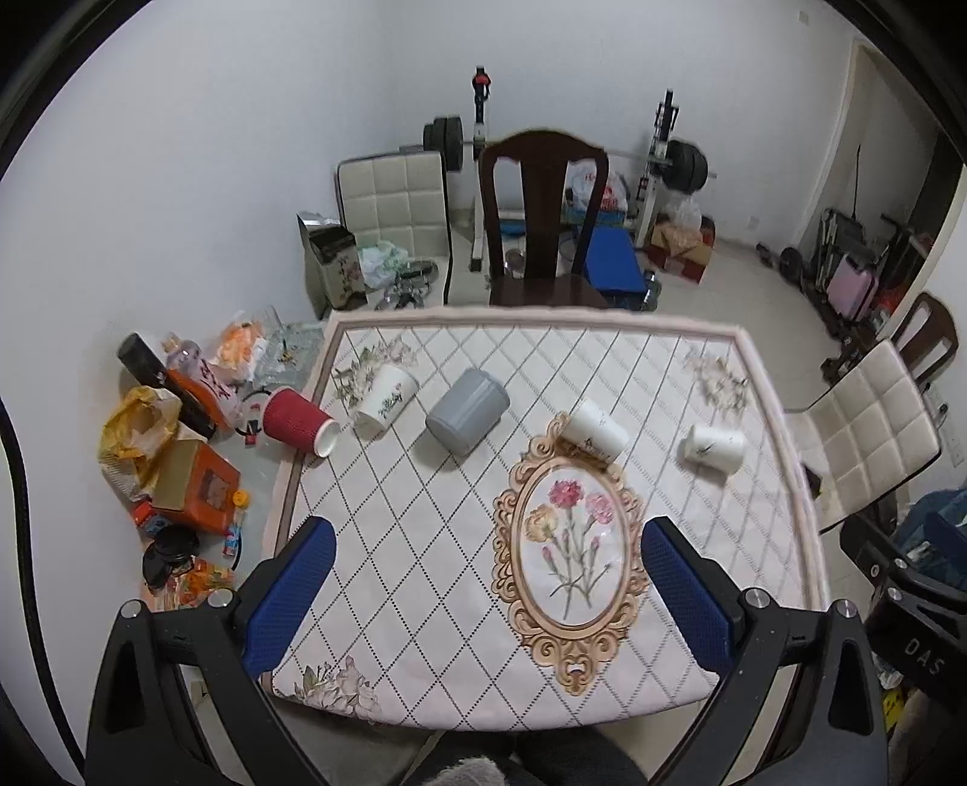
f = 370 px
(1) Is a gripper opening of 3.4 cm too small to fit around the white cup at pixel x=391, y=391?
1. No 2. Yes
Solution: 2
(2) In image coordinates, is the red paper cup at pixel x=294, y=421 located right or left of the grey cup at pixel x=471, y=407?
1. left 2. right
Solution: 1
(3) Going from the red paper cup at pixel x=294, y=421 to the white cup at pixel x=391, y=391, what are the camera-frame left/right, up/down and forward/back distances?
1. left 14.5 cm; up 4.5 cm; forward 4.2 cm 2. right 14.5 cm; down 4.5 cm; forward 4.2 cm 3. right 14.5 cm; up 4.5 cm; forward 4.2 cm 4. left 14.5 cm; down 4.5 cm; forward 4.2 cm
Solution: 3
